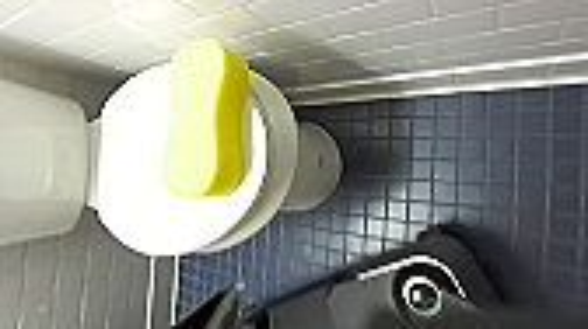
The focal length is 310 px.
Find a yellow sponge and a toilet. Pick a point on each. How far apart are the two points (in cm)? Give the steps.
Yellow sponge: pixel (208, 78), depth ≈ 43.3 cm
Toilet: pixel (78, 162), depth ≈ 69.9 cm
Gap in the image plane ≈ 38.3 cm
Depth gap = 69.9 − 43.3 = 26.6 cm
Total distance = √(gap in the image plane² + depth gap²) = √(38.3² + 26.6²) = 46.6 cm
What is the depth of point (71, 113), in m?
0.719
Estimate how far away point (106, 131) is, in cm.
66.8
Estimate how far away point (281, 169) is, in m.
0.484
